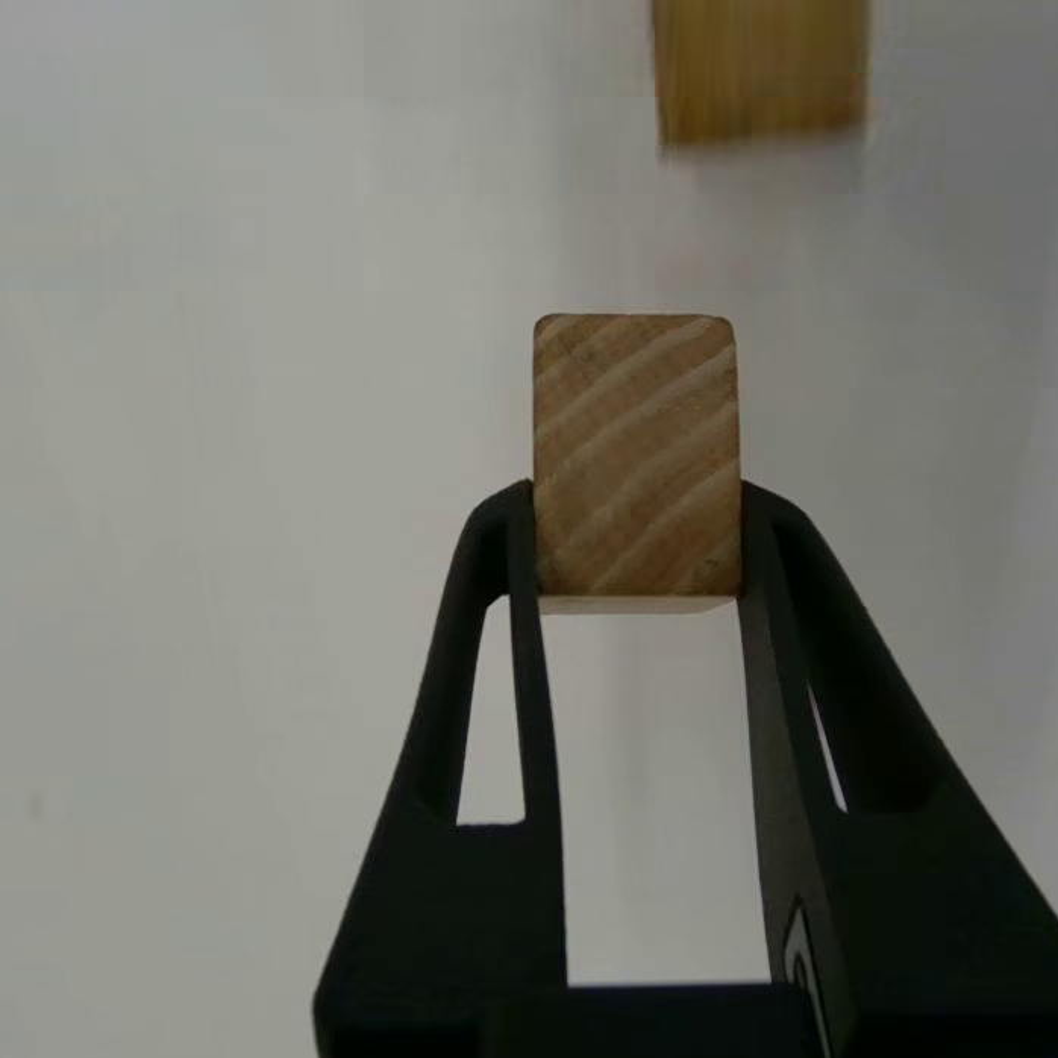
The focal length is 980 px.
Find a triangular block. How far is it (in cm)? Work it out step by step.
Position in the image: (634, 441)
Endpoints: (637, 314), (637, 611)
Apparent span = 611 - 314 = 297 px
Physical span ≈ 3.6 cm
Depth = focal length · physical span / apparent span = 980 · 3.6 / 297 = 11.9 cm
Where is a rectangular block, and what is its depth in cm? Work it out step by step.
Position in the image: (760, 68)
Endpoints: (654, 75), (867, 75)
Apparent span = 867 - 654 = 213 px
Physical span ≈ 3.1 cm
Depth = focal length · physical span / apparent span = 980 · 3.1 / 213 = 14.3 cm
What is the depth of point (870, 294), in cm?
19.2
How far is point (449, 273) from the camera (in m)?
0.20
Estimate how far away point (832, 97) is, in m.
0.14
